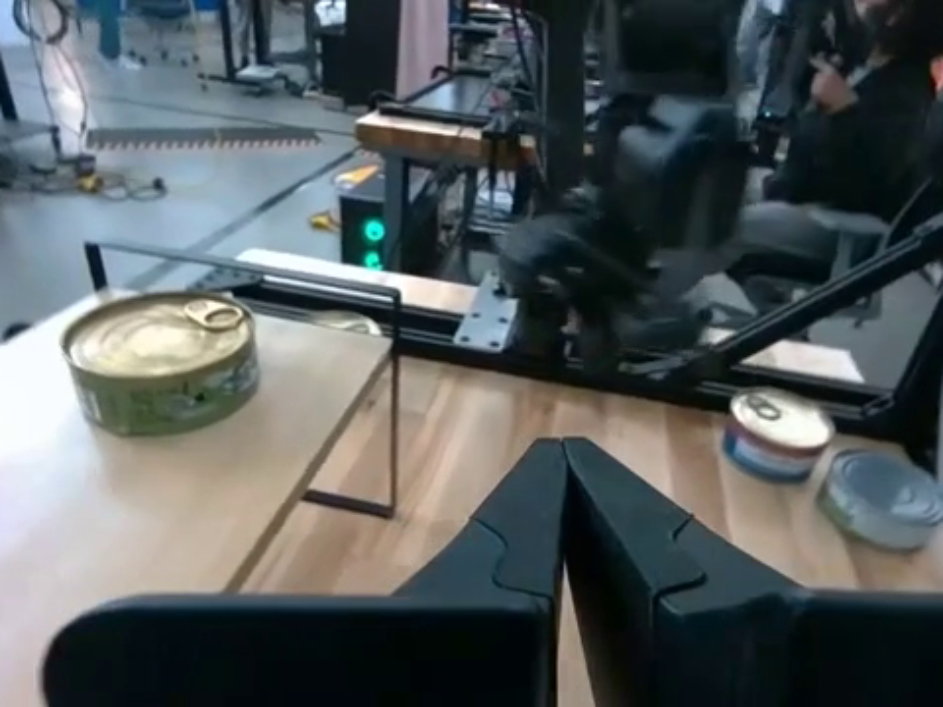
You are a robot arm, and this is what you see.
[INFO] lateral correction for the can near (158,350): left
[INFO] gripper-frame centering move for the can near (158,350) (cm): 17.6 to the left and 4.2 down
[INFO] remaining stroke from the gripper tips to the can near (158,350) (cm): 18.4
